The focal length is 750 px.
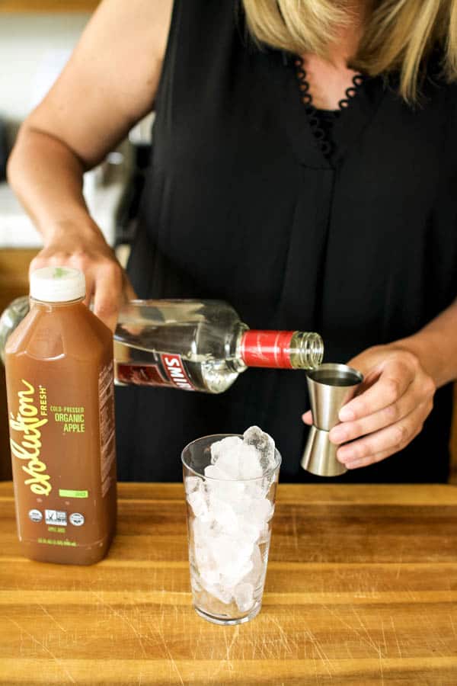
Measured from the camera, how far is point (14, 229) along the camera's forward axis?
7.31ft

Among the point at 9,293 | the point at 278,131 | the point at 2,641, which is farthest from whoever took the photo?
the point at 9,293

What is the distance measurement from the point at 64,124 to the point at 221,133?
0.29 m

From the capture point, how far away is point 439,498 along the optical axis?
1.01m

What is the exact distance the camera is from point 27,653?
713 millimetres

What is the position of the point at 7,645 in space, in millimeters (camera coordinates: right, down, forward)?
(-213, 291, 722)

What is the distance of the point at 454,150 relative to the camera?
44.6 inches

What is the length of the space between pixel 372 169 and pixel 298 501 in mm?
505

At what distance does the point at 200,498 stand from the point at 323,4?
720 mm

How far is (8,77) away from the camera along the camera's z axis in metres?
2.74

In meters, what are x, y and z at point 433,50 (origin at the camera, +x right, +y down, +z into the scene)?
(0.32, -0.45, 1.16)

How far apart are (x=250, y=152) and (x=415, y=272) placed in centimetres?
32

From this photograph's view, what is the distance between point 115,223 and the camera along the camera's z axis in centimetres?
232

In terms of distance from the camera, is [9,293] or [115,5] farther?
[9,293]

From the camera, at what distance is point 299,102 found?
113 cm

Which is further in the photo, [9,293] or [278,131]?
[9,293]

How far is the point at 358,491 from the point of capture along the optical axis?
3.35ft

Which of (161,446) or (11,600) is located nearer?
(11,600)

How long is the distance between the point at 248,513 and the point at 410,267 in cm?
60

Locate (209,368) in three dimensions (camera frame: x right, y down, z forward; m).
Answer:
(-0.02, 0.03, 0.93)

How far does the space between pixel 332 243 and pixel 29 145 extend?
52 centimetres

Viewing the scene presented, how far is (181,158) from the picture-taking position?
3.86ft

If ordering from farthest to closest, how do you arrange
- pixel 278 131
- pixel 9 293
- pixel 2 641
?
pixel 9 293 → pixel 278 131 → pixel 2 641
